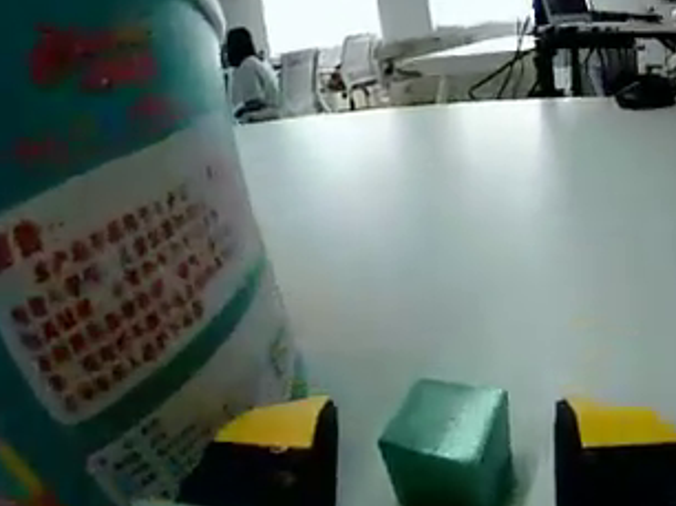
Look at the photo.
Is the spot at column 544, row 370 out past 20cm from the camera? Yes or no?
No
